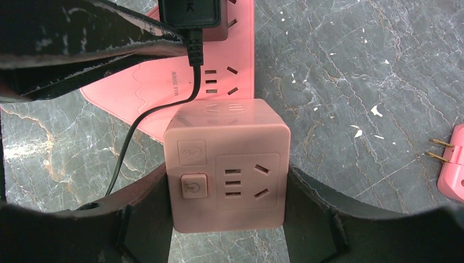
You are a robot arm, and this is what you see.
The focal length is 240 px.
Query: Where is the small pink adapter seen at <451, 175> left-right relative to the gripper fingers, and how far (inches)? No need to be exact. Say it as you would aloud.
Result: Right: seven inches.
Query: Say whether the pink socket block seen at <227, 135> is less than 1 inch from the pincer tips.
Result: Nope.
